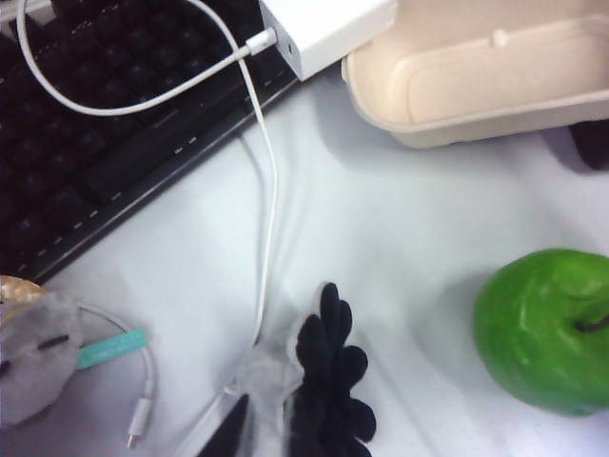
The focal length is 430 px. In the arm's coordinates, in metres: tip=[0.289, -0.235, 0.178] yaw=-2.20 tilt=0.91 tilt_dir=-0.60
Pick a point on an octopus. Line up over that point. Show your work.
Octopus: at (328, 390)
Where the gripper would land: (301, 409)
Error right in the image ≈ 0.014 m
Error up in the image ≈ 0.008 m
Image right, in the arm's axes = (cos(yaw), sin(yaw)) = (cos(-2.20), sin(-2.20)) = (-0.589, -0.808)
Image up, in the arm's axes = (-sin(yaw), cos(yaw)) = (0.808, -0.589)
Move = error right × image right + error up × image up = 0.014 × (-0.589, -0.808) + 0.008 × (0.808, -0.589) = (-0.002, -0.016) m
Target = tip + move = (0.289, -0.235) + (-0.002, -0.016) = (0.287, -0.251) m
Length of the move = √((-0.002)² + (-0.016)²) = 0.016 m
Lined up before moving (within 0.02 m)? 0.016 < 0.02, so yes
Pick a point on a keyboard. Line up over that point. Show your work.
Keyboard: at (95, 152)
Where the gripper would land: (301, 409)
Error right in the image ≈ -0.118 m
Error up in the image ≈ 0.129 m
Image right, in the arm's axes = (cos(yaw), sin(yaw)) = (cos(-2.20), sin(-2.20)) = (-0.589, -0.808)
Image up, in the arm's axes = (-sin(yaw), cos(yaw)) = (0.808, -0.589)
Move = error right × image right + error up × image up = -0.118 × (-0.589, -0.808) + 0.129 × (0.808, -0.589) = (0.174, 0.019) m
Target = tip + move = (0.289, -0.235) + (0.174, 0.019) = (0.463, -0.216) m
Length of the move = √(0.174² + 0.019²) = 0.175 m
Lined up before moving (within 0.02 m)? 0.175 ≥ 0.02, so no
